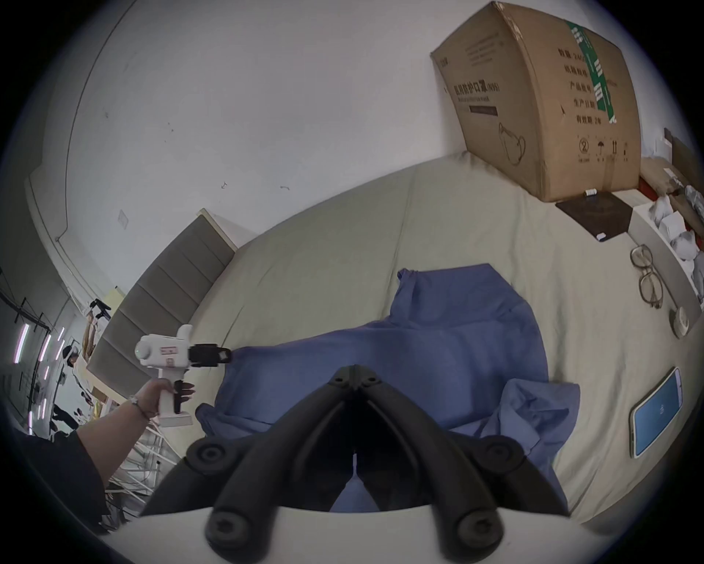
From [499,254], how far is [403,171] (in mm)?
688

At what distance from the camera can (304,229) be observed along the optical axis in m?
0.85

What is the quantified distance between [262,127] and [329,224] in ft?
2.13

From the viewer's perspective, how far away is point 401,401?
73mm

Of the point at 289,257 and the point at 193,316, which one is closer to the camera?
the point at 289,257

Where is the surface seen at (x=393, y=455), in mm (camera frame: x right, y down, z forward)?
(16, 67, 61)

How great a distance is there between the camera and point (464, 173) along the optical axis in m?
0.59

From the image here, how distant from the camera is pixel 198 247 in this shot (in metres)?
1.02

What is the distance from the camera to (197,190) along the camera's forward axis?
1016 millimetres

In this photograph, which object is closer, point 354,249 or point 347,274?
point 347,274

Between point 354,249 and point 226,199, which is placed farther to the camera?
point 226,199

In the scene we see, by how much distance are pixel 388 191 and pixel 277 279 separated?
0.51 meters

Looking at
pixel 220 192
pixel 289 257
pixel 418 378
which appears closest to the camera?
pixel 418 378

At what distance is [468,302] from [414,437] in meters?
0.27

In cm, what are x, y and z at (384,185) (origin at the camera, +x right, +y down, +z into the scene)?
(13.5, -40.2, 80.2)

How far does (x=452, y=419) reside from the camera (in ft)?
0.60

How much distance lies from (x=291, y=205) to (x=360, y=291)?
87.7 centimetres

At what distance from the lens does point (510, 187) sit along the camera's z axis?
43.3cm

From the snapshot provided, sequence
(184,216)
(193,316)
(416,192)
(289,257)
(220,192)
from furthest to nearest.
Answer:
1. (184,216)
2. (220,192)
3. (193,316)
4. (289,257)
5. (416,192)

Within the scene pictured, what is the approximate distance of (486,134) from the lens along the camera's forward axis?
1.635ft

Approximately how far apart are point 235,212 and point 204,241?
0.27 metres

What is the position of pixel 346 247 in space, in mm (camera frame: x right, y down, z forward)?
(-16, -97, 572)

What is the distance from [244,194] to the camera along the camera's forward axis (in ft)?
3.44
